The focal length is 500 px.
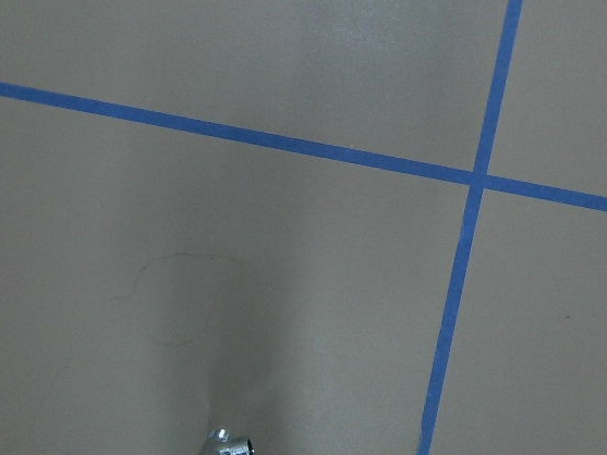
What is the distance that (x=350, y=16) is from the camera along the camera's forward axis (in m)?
0.368

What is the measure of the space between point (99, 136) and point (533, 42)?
324mm

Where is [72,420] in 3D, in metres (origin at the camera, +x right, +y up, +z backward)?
(-0.172, -0.144, -0.372)

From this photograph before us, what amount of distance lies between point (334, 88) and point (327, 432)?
0.253 meters

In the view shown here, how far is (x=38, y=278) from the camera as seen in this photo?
14.65 inches

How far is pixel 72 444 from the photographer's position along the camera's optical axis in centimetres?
37.2

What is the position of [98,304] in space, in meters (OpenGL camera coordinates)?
(-0.152, -0.057, -0.372)

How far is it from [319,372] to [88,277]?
18.5cm

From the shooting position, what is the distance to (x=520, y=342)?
0.367 metres

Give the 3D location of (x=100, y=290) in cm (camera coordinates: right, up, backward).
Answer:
(-15.0, -4.7, -37.1)

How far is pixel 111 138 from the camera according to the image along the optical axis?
1.218 ft

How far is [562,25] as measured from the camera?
0.365 m

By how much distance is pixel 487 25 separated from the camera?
36.6cm

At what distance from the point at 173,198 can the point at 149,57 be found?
4.18 inches

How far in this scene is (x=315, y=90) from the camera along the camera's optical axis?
36.9 centimetres

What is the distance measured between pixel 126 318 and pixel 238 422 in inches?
4.45

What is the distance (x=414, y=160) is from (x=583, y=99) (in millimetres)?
129

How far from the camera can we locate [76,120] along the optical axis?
37.2cm
